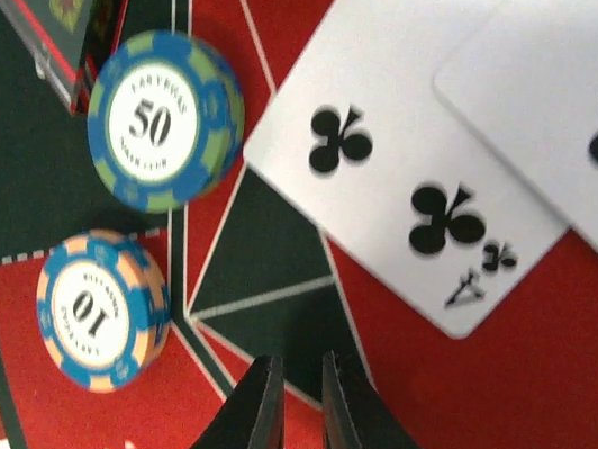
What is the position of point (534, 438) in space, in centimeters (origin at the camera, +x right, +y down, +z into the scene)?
(4.4, 4.0, 8.2)

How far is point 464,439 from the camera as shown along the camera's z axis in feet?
0.284

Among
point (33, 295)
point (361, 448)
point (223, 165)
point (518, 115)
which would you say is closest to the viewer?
point (361, 448)

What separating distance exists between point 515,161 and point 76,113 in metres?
0.104

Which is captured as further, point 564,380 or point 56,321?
point 56,321

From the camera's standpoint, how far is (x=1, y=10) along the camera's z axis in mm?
131

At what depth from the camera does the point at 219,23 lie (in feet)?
0.333

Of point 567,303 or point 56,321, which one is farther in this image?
point 56,321

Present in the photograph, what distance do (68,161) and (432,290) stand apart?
0.105m

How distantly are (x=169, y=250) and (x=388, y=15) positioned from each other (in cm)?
7.5

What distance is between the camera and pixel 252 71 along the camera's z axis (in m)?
0.099

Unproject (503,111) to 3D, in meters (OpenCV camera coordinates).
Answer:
(0.036, -0.020, 0.078)

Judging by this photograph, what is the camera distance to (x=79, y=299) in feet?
0.368

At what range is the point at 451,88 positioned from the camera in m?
0.081

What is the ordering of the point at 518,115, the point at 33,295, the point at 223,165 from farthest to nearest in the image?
the point at 33,295, the point at 223,165, the point at 518,115

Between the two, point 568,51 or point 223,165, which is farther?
point 223,165

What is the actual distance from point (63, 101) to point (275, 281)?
72 millimetres

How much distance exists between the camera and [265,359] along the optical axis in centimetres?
8.8

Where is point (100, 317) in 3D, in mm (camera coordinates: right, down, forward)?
(-50, 24, 110)

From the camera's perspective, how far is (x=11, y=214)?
13.6 centimetres

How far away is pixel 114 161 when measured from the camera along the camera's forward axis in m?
0.104

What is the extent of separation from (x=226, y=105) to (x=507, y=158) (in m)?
0.056

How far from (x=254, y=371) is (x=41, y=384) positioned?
9.5cm
